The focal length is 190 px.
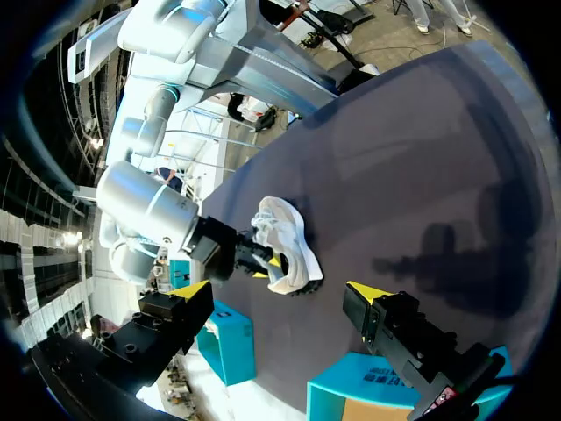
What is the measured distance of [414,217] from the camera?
0.886ft

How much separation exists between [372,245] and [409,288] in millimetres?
116

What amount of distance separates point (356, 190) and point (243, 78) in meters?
0.648

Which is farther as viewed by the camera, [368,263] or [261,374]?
[261,374]

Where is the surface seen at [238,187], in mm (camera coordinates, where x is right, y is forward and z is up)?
(-178, 810, 122)

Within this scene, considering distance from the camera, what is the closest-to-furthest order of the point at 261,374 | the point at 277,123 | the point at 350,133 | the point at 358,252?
1. the point at 358,252
2. the point at 350,133
3. the point at 261,374
4. the point at 277,123

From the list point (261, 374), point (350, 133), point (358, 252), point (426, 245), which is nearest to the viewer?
point (426, 245)

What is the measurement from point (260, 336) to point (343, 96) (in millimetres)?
817

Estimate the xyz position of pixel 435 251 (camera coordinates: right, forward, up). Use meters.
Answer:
(0.268, 0.229, -0.063)

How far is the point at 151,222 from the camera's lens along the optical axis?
0.786 ft

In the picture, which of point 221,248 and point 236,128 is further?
point 236,128

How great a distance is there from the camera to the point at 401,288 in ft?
0.874

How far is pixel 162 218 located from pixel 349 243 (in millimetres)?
357

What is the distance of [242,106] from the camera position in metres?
2.291

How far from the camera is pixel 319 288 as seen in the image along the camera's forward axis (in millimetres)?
414

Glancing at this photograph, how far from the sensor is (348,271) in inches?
14.32

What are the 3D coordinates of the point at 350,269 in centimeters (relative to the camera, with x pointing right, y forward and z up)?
(15.1, 36.1, -11.6)

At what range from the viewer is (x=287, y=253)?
40.6 cm

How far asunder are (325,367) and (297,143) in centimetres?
64.2

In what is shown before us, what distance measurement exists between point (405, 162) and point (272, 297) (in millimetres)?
516

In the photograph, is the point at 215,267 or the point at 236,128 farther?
the point at 236,128

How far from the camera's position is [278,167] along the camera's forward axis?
600mm

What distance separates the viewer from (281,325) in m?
0.490
